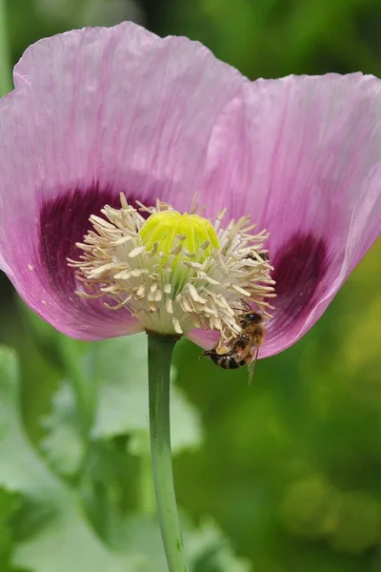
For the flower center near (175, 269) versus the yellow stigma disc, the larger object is the flower center.
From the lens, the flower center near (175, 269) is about 11.2 in away.
